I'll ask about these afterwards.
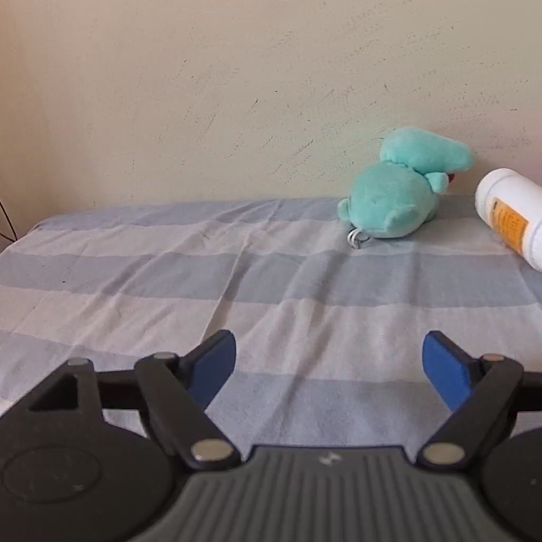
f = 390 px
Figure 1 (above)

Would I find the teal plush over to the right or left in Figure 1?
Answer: right
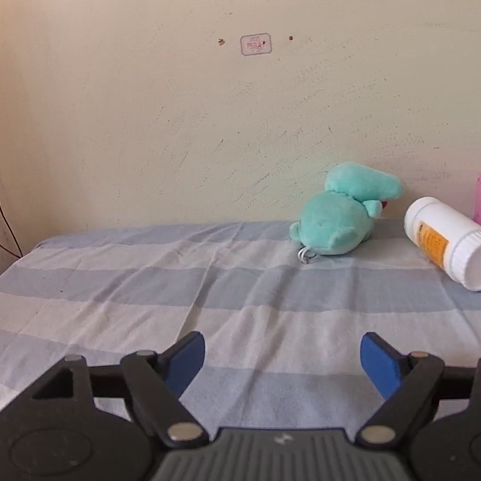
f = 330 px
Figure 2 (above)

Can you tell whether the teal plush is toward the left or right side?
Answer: right
